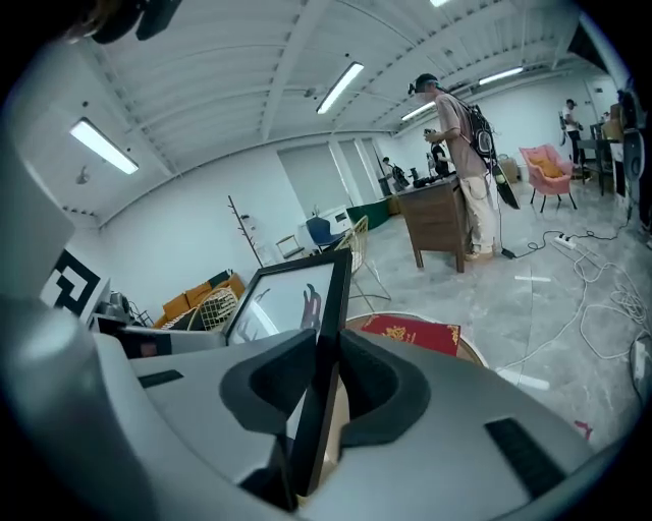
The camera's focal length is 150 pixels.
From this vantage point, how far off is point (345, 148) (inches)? About 148.5 in from the camera.
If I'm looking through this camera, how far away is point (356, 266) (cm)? Roughly 99.3 cm from the viewpoint.
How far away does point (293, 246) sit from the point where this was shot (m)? Roughly 2.985 m from the viewpoint.
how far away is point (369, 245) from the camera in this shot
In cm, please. It's about 261.7 cm away.
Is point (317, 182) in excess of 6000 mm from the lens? no
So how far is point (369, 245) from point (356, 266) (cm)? They're about 172.7 cm apart.
